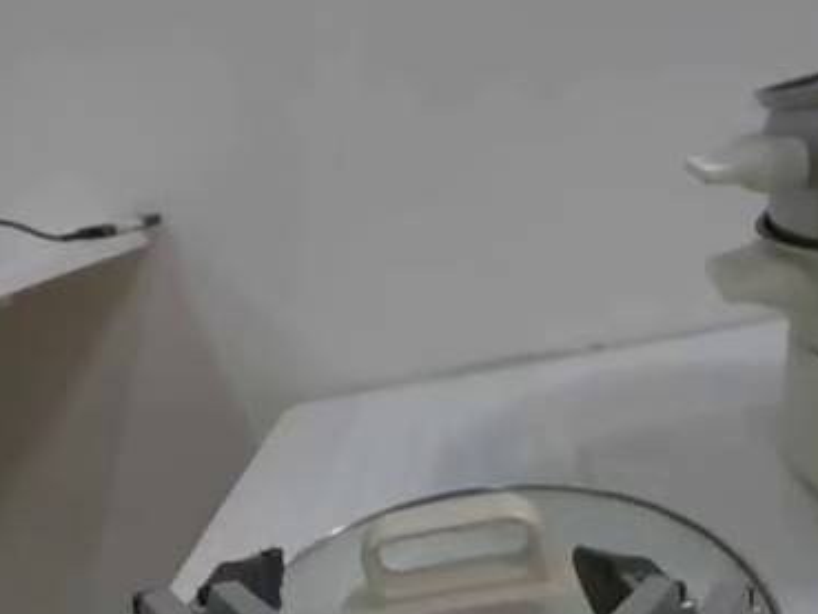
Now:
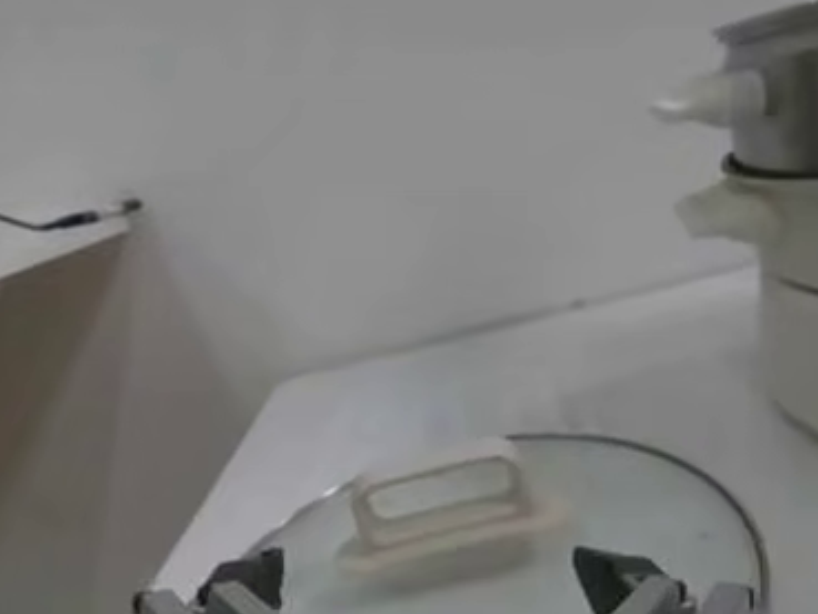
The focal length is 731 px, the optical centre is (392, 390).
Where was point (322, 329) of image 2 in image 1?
[335, 355]
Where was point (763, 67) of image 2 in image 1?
[808, 136]
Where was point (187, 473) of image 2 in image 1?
[189, 491]
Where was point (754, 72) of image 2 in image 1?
[798, 140]
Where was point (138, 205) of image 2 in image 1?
[157, 220]
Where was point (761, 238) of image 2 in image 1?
[794, 306]
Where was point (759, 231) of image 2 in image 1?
[793, 300]
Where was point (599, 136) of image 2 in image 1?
[626, 180]
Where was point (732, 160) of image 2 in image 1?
[767, 222]
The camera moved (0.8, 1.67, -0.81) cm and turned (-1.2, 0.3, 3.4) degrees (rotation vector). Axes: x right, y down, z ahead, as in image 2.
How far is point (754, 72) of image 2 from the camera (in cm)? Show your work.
Same point in image 1: (798, 140)
Lens distortion: small
With the camera's turn undone = (798, 140) rotated by (1.2, -0.3, -3.4) degrees = (780, 100)
Disparity in y = 100 - 72 = 28 px
Pixels from centre = 100 - 390 = -290 px
Depth = (focal length · move down - pixels from centre · move ahead) / disparity = (731 · 1.67 - (-290) · (-0.81)) / 28 = (1220.77 - 234.9) / 28 = 985.87 / 28 = 35.2 cm
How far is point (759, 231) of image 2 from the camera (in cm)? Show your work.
Same point in image 1: (793, 300)
Lens distortion: small
With the camera's turn undone = (793, 300) rotated by (1.2, -0.3, -3.4) degrees = (783, 261)
Disparity in y = 261 - 231 = 30 px
Pixels from centre = 261 - 390 = -129 px
Depth = (focal length · move down - pixels from centre · move ahead) / disparity = (731 · 1.67 - (-129) · (-0.81)) / 30 = (1220.77 - 104.49) / 30 = 1116.28 / 30 = 37.2 cm
